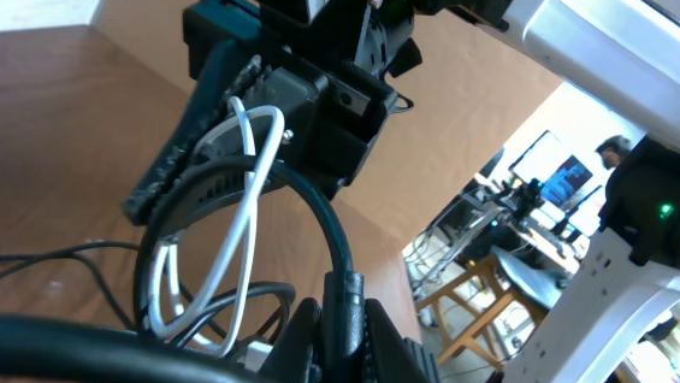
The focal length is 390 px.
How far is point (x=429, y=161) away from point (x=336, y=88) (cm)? About 73.9 cm apart.
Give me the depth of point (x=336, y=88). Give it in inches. Looks like 6.7 in.
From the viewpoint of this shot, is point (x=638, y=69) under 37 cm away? yes
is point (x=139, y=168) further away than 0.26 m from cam yes
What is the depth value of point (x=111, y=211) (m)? Somewhere near 0.451 m.
